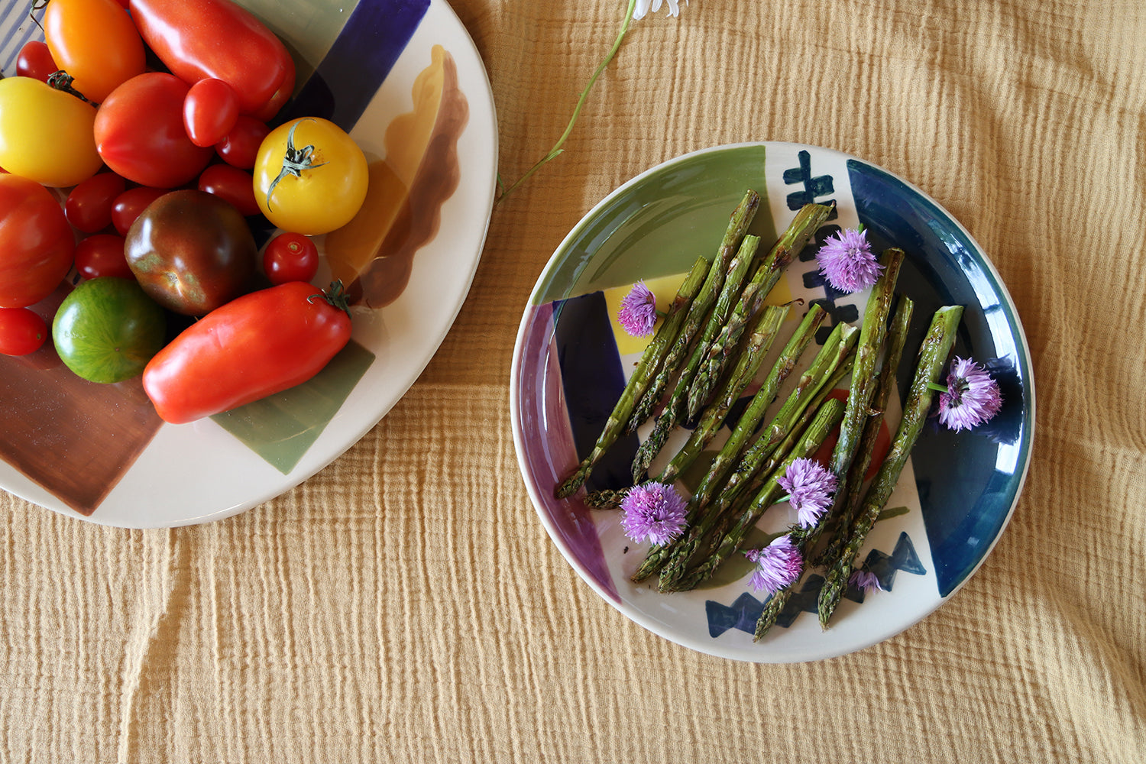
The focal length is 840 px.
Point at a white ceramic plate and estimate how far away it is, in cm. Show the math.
Position in the image: (602, 364)
Opposite edges: (556, 254), (992, 542)
Size in pixels = √((992 − 556)² + (542 − 254)²) = 523 px
True size ≈ 22.4 cm
Depth = focal length × true size / size in pixels = 840 × 22.4 / 523 = 36.0 cm
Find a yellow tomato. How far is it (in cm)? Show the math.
Position in the image: (309, 176)
Opposite edges: (302, 117), (316, 234)
Size in pixels = √((316 − 302)² + (234 − 117)²) = 118 px
True size ≈ 4.7 cm
Depth = focal length × true size / size in pixels = 840 × 4.7 / 118 = 33.5 cm
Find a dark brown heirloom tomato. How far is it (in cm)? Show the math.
Position in the image: (192, 252)
Opposite edges: (131, 227), (254, 279)
Size in pixels = √((254 − 131)² + (279 − 227)²) = 134 px
True size ≈ 5.2 cm
Depth = focal length × true size / size in pixels = 840 × 5.2 / 134 = 32.6 cm
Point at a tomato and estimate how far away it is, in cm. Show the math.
Position in the image: (249, 351)
Opposite edges: (148, 396), (345, 302)
Size in pixels = √((345 − 148)² + (396 − 302)²) = 218 px
True size ≈ 8.6 cm
Depth = focal length × true size / size in pixels = 840 × 8.6 / 218 = 33.1 cm
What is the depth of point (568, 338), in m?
0.366
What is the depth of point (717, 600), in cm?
36.1
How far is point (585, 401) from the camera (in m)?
0.367
